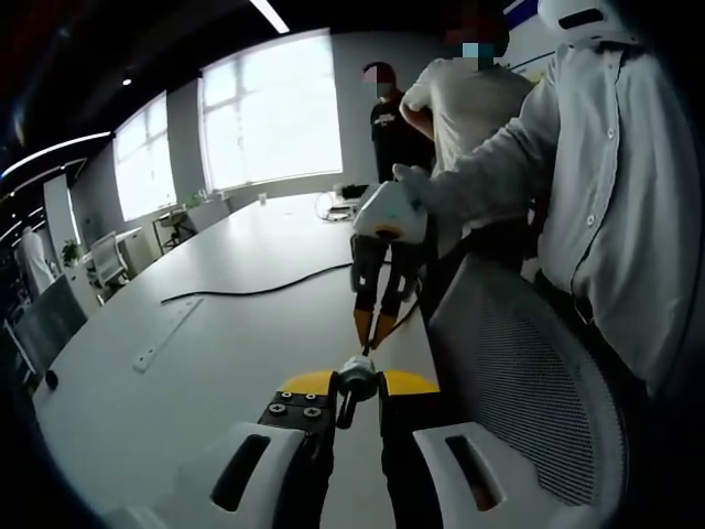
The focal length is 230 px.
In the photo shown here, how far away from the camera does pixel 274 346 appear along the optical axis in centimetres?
39.3

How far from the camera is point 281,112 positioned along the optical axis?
2017mm

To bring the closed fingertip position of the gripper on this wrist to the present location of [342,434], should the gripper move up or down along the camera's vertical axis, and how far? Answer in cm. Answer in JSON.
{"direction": "down", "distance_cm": 15.7}

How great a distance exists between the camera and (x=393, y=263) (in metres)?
0.269

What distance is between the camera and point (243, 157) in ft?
7.366

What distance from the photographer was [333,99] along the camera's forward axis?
194.1cm

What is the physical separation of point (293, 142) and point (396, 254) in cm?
241.0

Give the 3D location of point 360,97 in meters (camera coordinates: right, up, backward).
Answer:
(0.043, 1.690, -1.887)

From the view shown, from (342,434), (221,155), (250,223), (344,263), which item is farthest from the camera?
(221,155)

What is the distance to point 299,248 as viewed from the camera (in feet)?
2.677

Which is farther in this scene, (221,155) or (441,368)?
(221,155)

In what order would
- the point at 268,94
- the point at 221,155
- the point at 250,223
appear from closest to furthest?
1. the point at 250,223
2. the point at 268,94
3. the point at 221,155

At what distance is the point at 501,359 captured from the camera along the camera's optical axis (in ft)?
0.766

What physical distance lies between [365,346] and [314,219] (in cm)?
98.5

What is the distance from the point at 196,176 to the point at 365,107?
2208 mm

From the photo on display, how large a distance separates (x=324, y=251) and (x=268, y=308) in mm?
315

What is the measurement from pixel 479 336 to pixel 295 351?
0.301 meters

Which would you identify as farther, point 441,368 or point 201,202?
point 201,202

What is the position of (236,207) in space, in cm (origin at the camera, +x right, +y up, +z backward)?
(-143.7, 70.1, -245.9)

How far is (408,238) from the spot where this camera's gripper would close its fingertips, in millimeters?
160

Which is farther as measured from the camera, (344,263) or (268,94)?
(268,94)

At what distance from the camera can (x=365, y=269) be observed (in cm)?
27.5

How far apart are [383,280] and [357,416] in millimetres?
359

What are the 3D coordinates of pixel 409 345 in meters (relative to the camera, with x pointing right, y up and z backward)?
(0.090, -0.135, -0.375)

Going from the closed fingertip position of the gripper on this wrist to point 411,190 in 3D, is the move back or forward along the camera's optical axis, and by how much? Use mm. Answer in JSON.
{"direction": "forward", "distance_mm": 100}

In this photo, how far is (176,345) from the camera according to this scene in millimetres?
379

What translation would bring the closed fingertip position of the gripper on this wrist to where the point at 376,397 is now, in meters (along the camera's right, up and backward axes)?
(0.024, -0.127, -0.176)
